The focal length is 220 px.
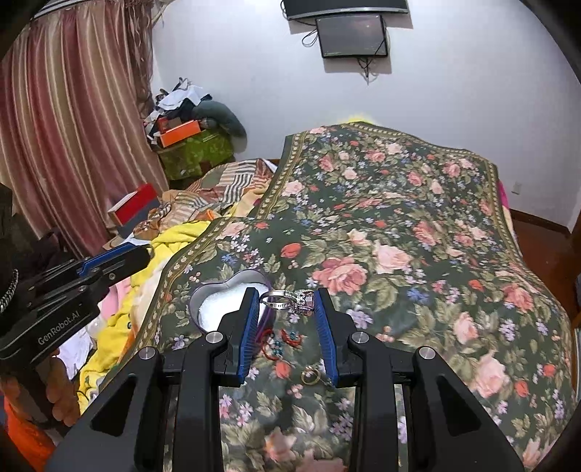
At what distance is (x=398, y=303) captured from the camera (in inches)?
8.40

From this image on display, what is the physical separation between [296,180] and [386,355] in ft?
1.793

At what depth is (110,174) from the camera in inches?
50.28

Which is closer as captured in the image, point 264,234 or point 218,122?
point 264,234

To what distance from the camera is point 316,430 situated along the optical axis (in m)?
0.149

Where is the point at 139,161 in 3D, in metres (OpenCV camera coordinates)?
(-1.124, -0.615, 1.420)

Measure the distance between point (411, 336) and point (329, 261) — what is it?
135mm

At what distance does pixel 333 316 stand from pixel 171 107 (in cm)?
169.8

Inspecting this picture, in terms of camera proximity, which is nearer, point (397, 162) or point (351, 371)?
point (351, 371)

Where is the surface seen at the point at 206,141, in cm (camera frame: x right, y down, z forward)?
(-55.6, -71.0, 144.3)

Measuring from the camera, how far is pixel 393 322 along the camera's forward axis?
20.4cm

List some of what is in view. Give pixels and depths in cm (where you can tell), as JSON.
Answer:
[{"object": "pink stone", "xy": [291, 300]}, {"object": "gold ring", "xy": [309, 375]}, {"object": "heart-shaped tin", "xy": [218, 301], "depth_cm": 25.5}, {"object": "floral bedspread", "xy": [399, 236], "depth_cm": 30.6}]

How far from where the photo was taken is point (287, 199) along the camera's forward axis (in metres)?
0.546

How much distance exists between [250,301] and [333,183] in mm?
532

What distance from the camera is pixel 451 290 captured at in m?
0.201

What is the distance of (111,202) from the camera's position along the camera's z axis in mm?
1327

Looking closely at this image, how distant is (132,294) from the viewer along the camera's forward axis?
433 mm

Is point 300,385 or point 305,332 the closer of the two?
point 300,385
